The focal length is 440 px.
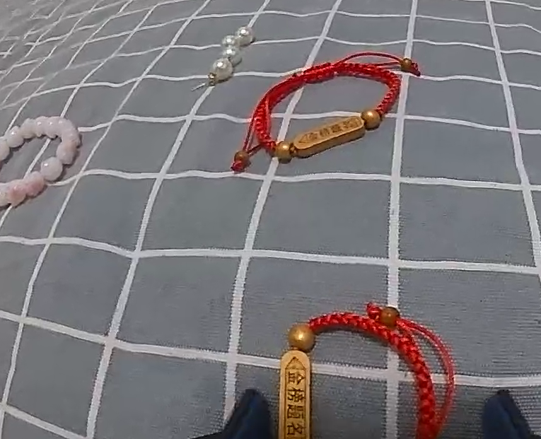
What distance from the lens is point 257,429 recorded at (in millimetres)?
99

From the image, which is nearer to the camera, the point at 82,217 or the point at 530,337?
the point at 530,337

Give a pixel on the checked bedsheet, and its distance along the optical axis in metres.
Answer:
[510,150], 0.157 metres

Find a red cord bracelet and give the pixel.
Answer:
(362, 432)

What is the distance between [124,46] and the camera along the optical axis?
0.934 ft

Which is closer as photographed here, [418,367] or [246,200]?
[418,367]

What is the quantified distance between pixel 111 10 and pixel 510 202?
1.218 ft

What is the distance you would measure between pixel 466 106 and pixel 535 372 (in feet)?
0.40

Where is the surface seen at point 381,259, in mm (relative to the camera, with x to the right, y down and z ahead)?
(36, 13, 138)

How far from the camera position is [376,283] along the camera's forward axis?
133 millimetres

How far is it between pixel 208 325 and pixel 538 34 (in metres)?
0.25

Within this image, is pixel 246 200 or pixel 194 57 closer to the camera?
pixel 246 200

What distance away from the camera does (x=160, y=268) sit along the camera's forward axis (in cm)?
15.9

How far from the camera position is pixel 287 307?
136 mm

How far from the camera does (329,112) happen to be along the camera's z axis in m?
0.19

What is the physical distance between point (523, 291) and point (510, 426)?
0.05m

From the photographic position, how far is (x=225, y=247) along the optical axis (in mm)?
156

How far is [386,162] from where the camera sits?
16.4cm

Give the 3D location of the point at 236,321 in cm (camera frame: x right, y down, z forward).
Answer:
(-1.1, 3.2, 13.8)
